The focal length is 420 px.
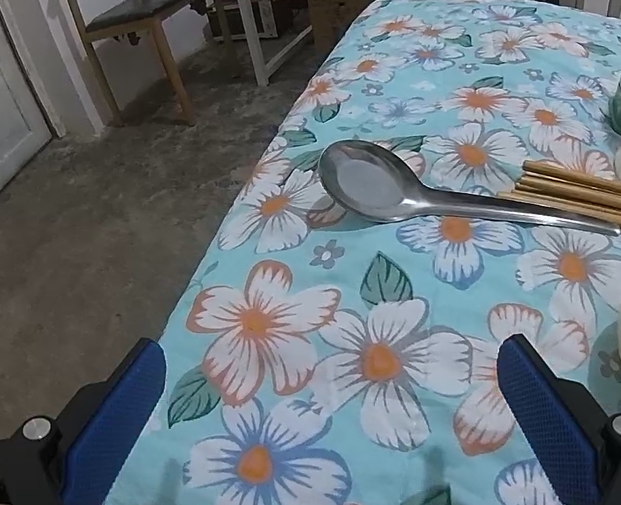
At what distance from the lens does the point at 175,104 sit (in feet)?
4.69

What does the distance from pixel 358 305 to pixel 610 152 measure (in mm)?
216

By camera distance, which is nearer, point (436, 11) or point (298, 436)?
point (298, 436)

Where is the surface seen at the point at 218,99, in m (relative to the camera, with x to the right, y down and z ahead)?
(-0.332, -0.541, 1.392)

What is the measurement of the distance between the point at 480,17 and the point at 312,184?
1.050 feet

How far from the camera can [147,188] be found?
112.2 cm

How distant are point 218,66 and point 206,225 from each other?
944mm

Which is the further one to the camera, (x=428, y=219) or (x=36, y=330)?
(x=36, y=330)

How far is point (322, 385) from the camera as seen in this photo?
0.579ft

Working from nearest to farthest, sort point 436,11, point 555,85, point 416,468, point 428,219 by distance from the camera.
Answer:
point 416,468 < point 428,219 < point 555,85 < point 436,11

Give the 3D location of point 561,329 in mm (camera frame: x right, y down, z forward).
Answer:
(117, 38, 169)

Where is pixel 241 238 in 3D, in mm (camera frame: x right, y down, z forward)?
(-41, -8, 247)

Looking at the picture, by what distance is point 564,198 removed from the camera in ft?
0.70

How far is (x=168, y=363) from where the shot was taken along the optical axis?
0.20 meters

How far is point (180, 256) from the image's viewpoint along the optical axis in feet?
3.06

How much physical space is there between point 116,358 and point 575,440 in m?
0.87

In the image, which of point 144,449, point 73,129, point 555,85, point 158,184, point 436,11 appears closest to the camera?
point 144,449

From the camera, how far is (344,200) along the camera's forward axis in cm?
22.4

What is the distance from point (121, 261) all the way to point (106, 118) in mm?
776

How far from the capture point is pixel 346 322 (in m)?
0.19

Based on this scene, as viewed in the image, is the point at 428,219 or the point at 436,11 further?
the point at 436,11

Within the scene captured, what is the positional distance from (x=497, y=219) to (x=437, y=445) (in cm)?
12.9

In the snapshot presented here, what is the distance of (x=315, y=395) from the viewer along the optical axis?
6.86 inches
